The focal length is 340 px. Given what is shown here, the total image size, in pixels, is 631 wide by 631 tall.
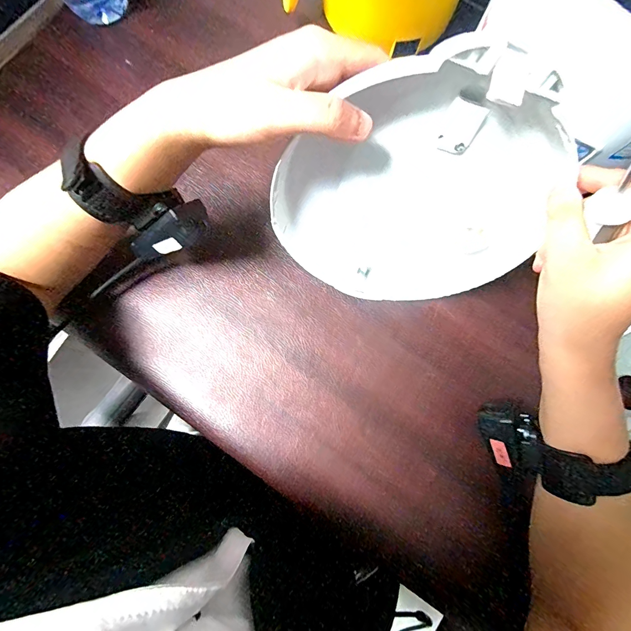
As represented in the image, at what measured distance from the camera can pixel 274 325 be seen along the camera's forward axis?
34.6 cm

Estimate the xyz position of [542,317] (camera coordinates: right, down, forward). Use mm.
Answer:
(152, 2, 225)

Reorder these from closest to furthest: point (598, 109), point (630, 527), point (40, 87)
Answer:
point (630, 527)
point (598, 109)
point (40, 87)

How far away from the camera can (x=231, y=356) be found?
1.117ft

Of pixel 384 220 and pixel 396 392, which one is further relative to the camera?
pixel 396 392

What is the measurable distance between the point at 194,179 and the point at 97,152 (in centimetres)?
16.3

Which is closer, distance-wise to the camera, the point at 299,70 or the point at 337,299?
the point at 299,70

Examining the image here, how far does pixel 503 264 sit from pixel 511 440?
14.7 cm

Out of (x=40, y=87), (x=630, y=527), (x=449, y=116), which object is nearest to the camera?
(x=449, y=116)

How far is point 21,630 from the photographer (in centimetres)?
13.1

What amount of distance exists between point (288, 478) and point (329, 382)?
0.324 ft

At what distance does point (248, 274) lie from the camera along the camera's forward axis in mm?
356

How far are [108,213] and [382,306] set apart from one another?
0.832 ft

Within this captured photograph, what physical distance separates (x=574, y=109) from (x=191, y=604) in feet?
1.452

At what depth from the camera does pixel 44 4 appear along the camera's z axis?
1.282 feet

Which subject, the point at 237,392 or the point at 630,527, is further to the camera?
the point at 237,392

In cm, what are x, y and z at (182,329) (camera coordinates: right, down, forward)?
(-13.6, 1.4, 34.4)

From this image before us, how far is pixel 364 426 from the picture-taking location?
33.3 cm

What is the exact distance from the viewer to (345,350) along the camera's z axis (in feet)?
1.129

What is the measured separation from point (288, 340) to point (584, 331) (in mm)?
237

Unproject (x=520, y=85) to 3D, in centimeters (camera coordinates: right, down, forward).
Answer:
(10.1, -11.3, 16.6)

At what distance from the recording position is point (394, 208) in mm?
291

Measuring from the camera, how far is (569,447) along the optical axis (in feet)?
0.771
